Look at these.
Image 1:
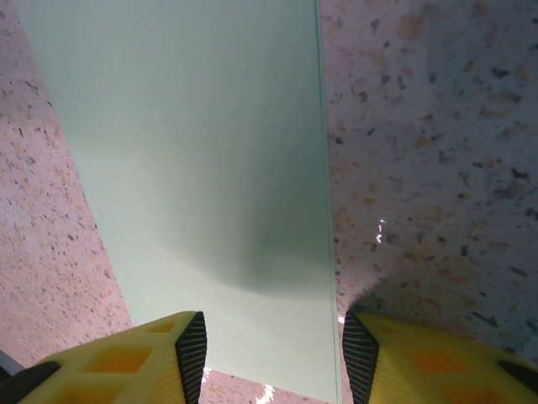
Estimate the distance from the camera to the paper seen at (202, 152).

3.6in

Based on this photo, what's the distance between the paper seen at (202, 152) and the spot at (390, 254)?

2.2in

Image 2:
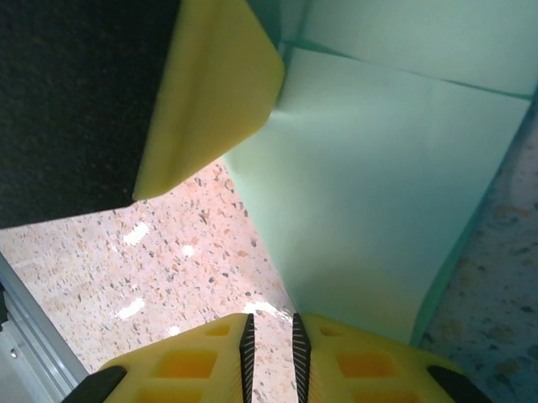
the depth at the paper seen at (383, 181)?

2.8in

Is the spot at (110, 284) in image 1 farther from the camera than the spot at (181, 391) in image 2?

Yes

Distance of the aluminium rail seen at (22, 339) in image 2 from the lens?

12.4in

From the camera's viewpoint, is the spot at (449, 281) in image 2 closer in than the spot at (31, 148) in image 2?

No

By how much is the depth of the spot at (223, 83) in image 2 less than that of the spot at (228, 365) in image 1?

3.1in

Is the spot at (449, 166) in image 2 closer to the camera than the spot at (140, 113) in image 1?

Yes

